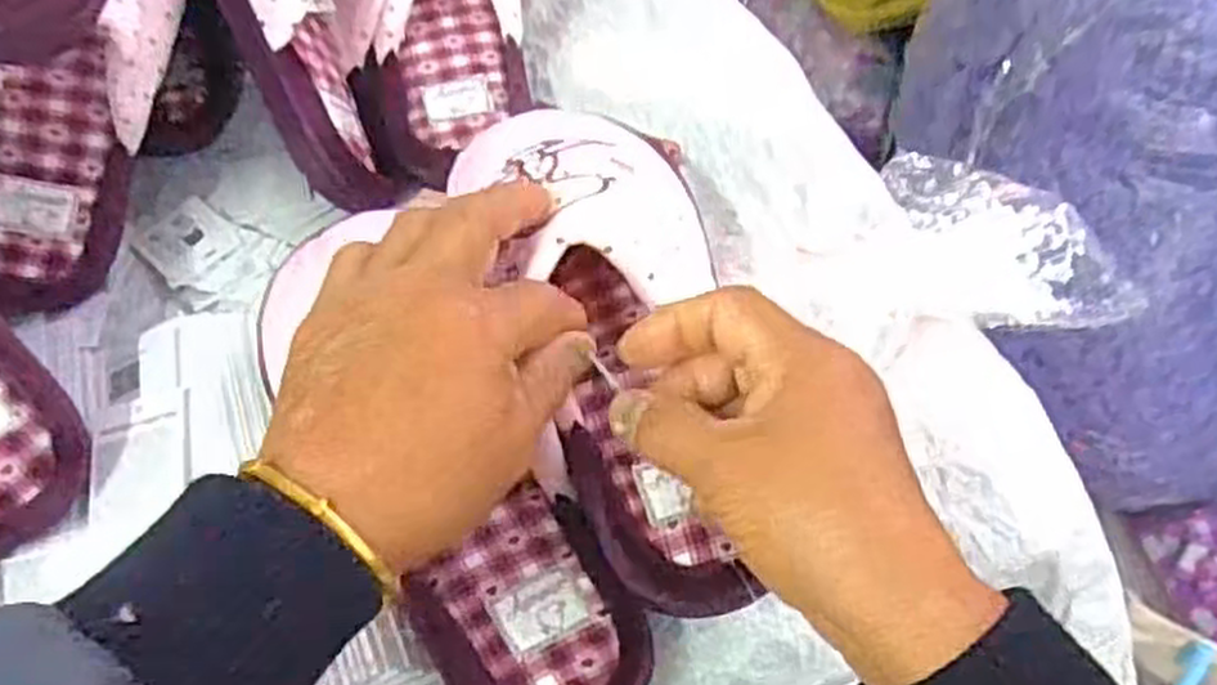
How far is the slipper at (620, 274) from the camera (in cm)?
40.3
